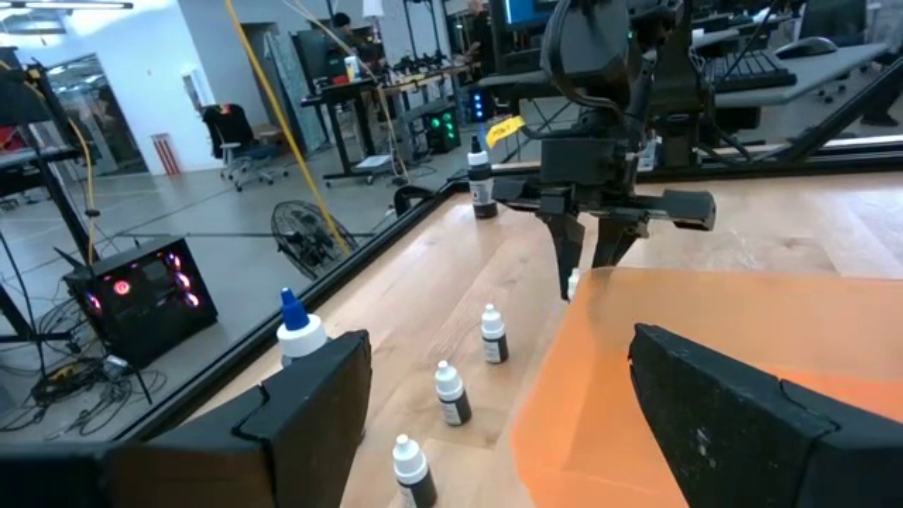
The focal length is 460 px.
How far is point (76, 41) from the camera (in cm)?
480.2
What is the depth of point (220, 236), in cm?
370.0
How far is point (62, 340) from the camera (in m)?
2.379
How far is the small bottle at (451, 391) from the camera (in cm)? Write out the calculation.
Real size: about 4.5 cm
Edge pixels: (444, 360), (459, 423)
Apparent size = sqrt((459 - 444)^2 + (423 - 360)^2) = 65 px
Distance = focal length * real size / apparent size = 460 * 4.5 / 65 = 31.8 cm
